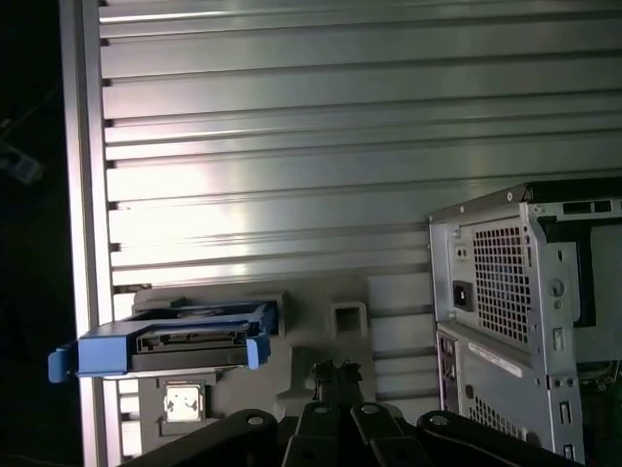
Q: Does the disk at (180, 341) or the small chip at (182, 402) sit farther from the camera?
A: the small chip
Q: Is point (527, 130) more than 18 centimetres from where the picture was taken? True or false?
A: true
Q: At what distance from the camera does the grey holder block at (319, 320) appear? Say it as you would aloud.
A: thirty-six centimetres
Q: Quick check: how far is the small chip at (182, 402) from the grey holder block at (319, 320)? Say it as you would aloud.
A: fourteen centimetres
